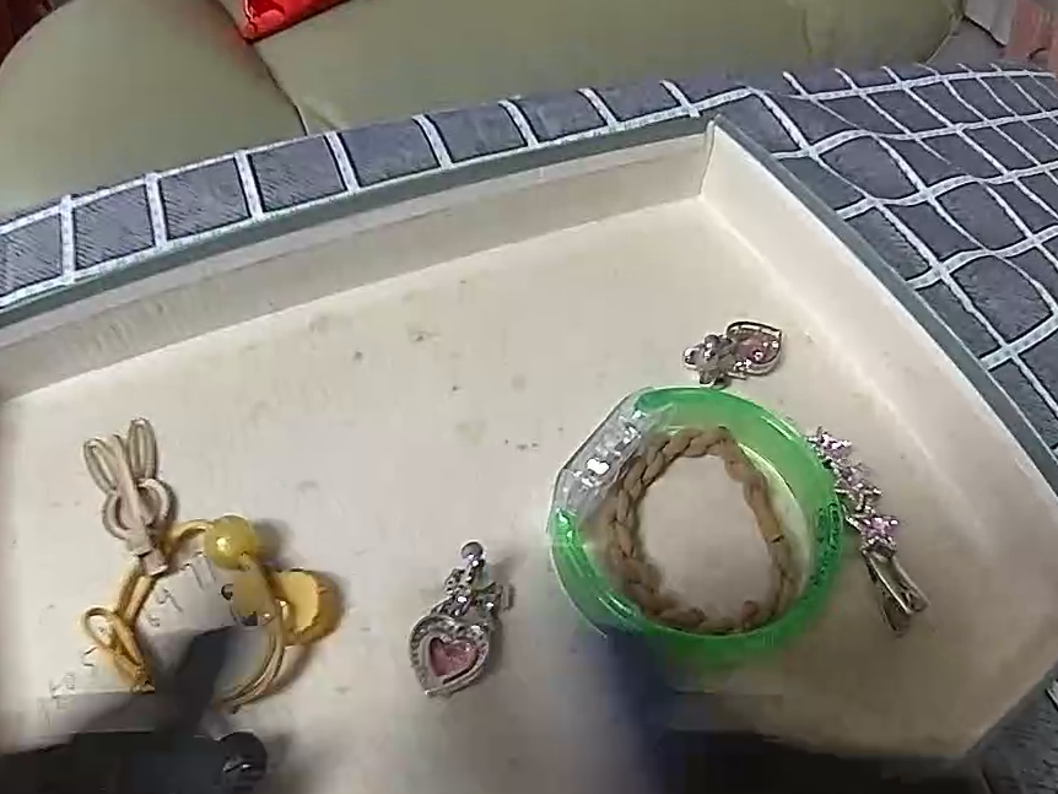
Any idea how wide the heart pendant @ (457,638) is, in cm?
about 1.7 cm
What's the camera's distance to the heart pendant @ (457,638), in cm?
about 16.3 cm
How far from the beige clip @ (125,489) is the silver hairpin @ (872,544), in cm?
about 20.2 cm
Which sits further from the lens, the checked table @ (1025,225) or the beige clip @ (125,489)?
the checked table
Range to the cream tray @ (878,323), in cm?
about 20.3 cm
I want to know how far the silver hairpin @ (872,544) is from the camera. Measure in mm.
about 169 mm
